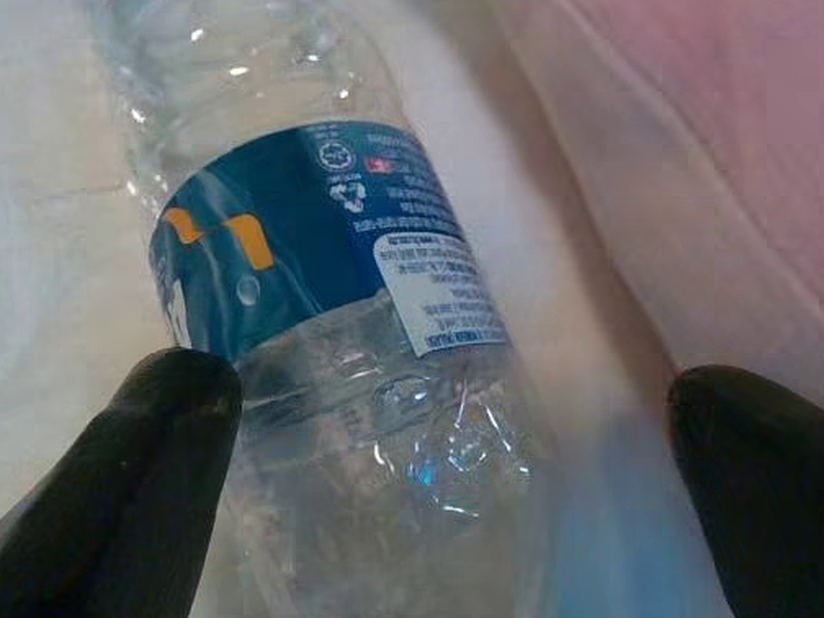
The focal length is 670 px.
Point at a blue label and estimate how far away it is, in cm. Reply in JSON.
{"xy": [314, 216], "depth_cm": 10.7}
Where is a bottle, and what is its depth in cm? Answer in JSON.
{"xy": [391, 483], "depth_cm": 10.0}
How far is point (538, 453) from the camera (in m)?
0.109
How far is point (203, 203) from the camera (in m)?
0.114
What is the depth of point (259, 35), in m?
0.130
